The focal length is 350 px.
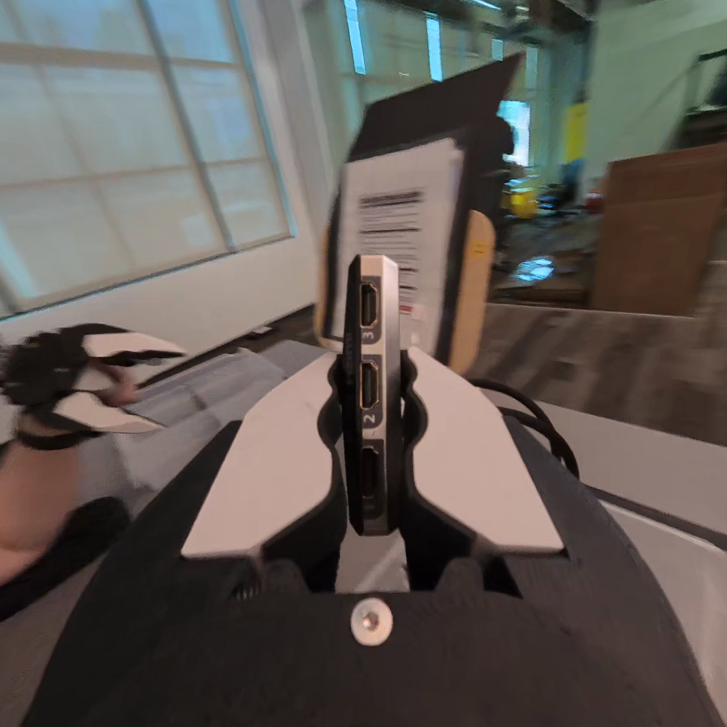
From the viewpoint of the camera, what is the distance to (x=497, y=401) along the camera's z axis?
643 millimetres

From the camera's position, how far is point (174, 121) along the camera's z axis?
111.09 inches

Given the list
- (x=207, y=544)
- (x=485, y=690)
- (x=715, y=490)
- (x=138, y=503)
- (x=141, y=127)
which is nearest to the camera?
(x=485, y=690)

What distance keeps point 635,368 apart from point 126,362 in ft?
7.306

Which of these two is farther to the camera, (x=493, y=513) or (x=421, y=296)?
(x=421, y=296)

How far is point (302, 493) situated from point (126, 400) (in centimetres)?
43.6

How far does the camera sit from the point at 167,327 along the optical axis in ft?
9.671

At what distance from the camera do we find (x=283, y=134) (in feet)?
11.117

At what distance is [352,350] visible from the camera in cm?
11.3

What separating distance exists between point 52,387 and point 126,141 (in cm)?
310.1

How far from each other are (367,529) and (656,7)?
23.398ft

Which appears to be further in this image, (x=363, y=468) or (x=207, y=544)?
(x=363, y=468)

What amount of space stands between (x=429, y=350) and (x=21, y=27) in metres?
3.295

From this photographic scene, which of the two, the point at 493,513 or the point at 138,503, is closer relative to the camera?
the point at 493,513

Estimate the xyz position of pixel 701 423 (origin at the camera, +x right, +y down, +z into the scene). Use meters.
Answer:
(1.406, 0.251, 1.405)

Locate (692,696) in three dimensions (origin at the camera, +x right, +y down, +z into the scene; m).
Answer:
(0.043, 0.043, 0.043)

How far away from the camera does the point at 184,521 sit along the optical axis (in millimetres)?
68

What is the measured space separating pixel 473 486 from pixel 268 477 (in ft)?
0.145

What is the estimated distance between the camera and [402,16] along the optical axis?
4273 millimetres

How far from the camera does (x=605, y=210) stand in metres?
2.238

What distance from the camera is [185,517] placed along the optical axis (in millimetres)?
69

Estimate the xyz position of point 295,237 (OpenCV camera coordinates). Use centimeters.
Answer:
(-67.3, -126.8, 368.0)

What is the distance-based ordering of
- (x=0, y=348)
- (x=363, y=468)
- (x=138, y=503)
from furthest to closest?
(x=138, y=503) → (x=0, y=348) → (x=363, y=468)
